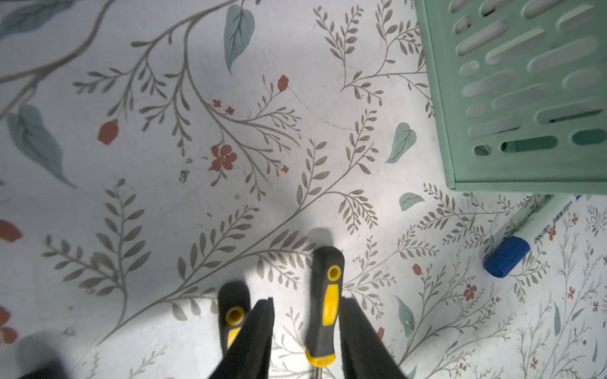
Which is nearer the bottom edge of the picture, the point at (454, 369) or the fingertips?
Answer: the point at (454, 369)
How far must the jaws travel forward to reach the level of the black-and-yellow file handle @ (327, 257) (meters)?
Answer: 0.026m
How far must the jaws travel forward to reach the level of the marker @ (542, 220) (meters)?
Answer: 0.091m
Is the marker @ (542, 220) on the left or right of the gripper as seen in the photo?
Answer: right
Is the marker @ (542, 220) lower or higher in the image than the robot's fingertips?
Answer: higher
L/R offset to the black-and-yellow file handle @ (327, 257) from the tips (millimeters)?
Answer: right: 13mm
